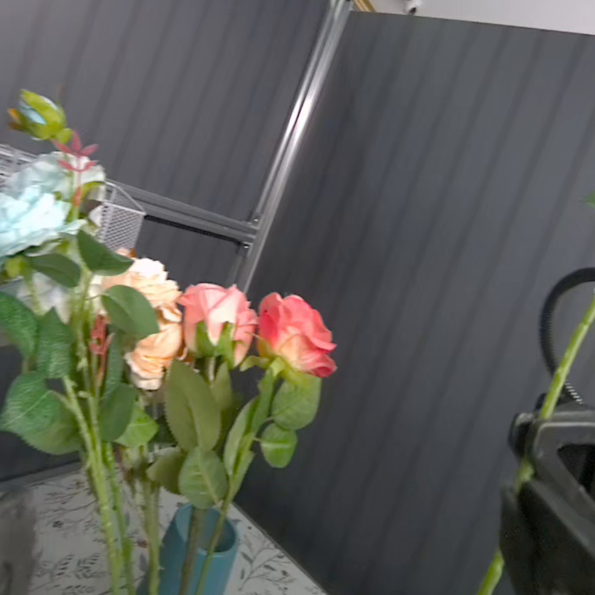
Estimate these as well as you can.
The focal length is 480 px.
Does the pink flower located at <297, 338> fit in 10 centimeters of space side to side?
yes
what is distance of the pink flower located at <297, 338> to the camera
From where the picture was taken, the pink flower located at <297, 338> is about 40.0 centimeters away.
